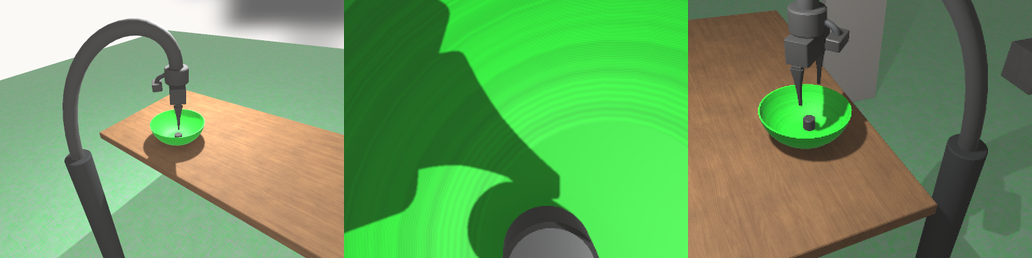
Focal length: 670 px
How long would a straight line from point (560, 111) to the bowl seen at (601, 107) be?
Roughly 1.3 cm.
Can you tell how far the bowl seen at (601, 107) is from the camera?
Estimated at 20.9 cm.
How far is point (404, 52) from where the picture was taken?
It's 17.5 cm away.
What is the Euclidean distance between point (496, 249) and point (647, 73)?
Straight line: 7.2 cm.
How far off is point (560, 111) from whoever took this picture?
It's roughly 20.9 cm from the lens.
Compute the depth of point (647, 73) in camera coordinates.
About 20.5 cm.
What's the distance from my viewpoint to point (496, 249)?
It's about 21.4 cm away.
